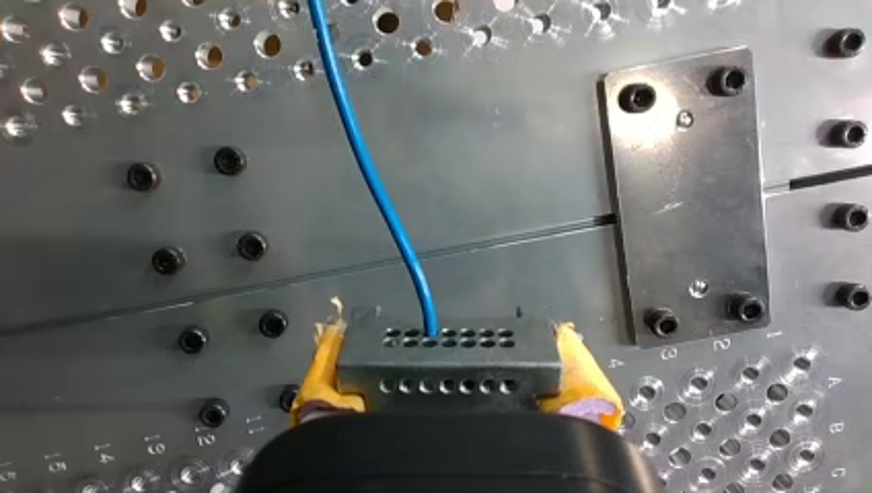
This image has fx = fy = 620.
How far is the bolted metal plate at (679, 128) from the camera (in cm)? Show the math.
Real span ≈ 9.8 cm
Opposite edges: (673, 63), (709, 336)
Span in pixels = √((709 − 673)² + (336 − 63)²) = 275 px
Depth = focal length × real span / span in pixels = 620 × 9.8 / 275 = 22.1 cm
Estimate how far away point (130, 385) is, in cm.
23.4
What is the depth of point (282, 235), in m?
0.222
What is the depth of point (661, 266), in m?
0.224
